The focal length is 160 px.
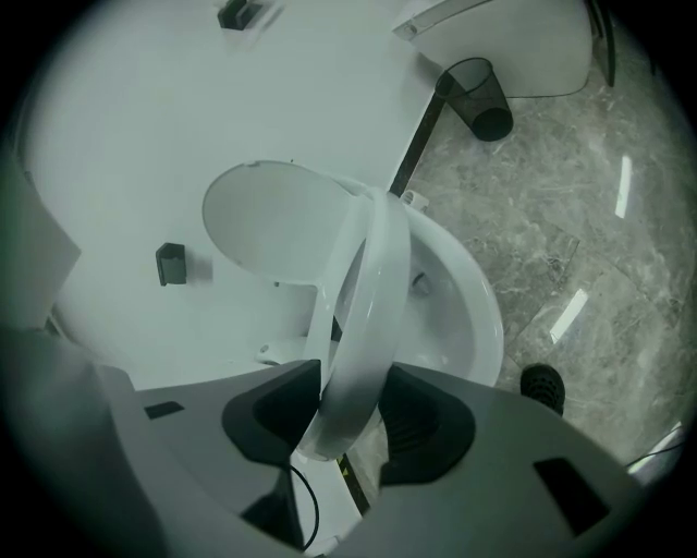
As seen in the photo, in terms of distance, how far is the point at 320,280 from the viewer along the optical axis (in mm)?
531

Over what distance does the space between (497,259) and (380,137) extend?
726 millimetres

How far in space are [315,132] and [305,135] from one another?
43 mm

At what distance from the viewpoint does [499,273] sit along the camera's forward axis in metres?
0.427

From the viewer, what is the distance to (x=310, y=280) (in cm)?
53.2

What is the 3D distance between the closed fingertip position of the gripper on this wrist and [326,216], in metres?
0.411

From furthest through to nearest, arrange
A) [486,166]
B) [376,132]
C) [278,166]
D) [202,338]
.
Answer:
[202,338] → [376,132] → [486,166] → [278,166]

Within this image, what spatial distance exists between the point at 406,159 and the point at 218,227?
0.902 m

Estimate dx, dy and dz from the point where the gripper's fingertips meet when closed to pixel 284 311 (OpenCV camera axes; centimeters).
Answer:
(-40.8, 14.3, 89.1)

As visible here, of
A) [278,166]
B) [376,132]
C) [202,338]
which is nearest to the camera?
[278,166]

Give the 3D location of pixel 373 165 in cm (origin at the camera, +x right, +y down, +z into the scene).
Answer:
(11.2, -56.1, 69.9)

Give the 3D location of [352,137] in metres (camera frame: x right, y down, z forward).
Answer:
(0.011, -0.633, 0.594)

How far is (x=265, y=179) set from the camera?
0.357 metres

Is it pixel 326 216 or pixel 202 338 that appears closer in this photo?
pixel 326 216

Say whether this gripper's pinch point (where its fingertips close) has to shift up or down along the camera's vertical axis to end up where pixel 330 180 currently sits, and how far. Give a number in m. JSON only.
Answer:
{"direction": "up", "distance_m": 0.312}

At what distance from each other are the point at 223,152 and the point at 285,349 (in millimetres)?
909

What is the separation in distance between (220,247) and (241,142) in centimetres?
43.5

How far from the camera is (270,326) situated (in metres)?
1.024

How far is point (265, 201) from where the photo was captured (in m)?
0.388

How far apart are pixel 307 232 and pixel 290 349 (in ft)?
1.947

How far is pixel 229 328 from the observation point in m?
0.904

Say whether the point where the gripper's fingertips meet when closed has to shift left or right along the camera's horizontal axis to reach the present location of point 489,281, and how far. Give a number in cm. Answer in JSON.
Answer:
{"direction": "right", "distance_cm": 47.5}

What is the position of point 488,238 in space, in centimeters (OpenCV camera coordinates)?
(48.2, -14.7, 46.3)

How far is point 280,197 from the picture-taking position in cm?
39.2

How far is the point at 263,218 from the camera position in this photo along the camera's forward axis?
413mm

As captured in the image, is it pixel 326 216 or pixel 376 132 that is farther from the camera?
pixel 376 132

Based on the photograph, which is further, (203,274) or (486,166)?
(203,274)
